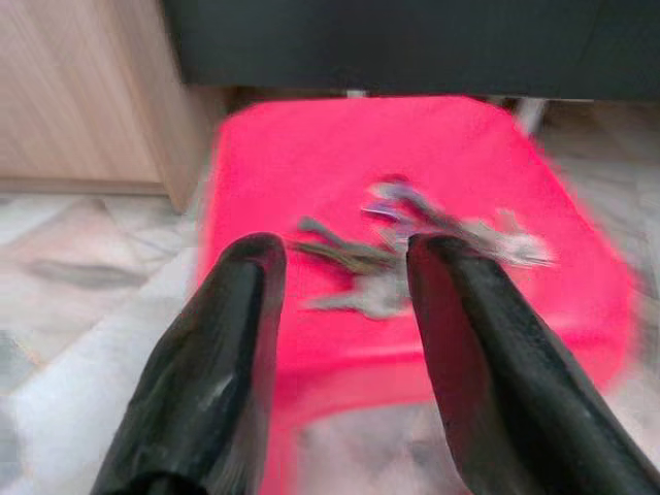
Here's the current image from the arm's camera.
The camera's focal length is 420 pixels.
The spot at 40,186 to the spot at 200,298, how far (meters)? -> 1.04 meters.
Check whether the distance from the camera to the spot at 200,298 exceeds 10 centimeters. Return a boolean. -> False
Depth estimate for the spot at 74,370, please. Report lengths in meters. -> 0.68 meters.
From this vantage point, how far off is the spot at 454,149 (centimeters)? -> 32 centimeters.
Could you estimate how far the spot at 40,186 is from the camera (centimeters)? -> 91 centimeters.
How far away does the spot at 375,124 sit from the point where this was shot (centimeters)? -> 35 centimeters.
